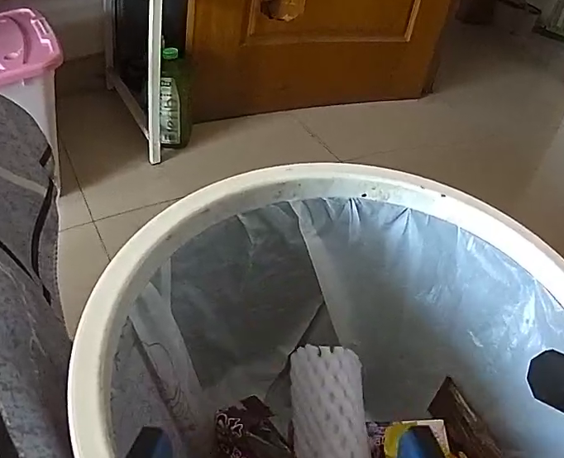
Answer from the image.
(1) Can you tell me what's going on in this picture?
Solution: A round, white-rimmed bin with a plastic liner and some packaging in it stands on a tiled floor, with grey patterned fabric to the left and a wooden door behind.
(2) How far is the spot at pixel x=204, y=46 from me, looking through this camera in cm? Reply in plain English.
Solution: From the viewpoint of this photo, the spot at pixel x=204, y=46 is 111.6 centimeters away.
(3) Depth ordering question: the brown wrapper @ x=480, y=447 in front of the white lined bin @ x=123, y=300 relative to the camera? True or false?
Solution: false
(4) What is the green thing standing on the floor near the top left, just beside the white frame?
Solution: A green bottle
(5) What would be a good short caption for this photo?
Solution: A lined trash bin on a tiled floor indoors.
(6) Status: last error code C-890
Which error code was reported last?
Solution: The last error code reported was C-890.
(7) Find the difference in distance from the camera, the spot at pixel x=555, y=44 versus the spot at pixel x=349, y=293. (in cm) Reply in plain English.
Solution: Along the depth axis, the spot at pixel x=555, y=44 lies beyond the spot at pixel x=349, y=293 by 249.3 centimeters.
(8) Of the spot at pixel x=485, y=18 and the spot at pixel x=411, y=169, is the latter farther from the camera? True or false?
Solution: false
